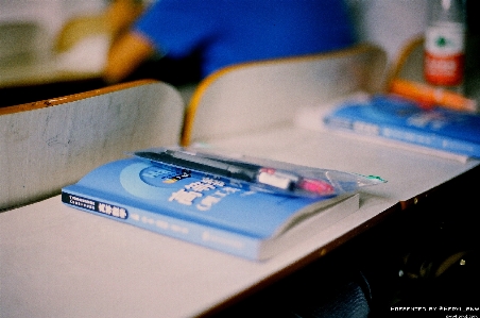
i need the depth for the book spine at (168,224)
Roughly 0.708 metres

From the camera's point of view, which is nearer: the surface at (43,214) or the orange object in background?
The surface at (43,214)

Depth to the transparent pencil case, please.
Roughly 0.750 metres

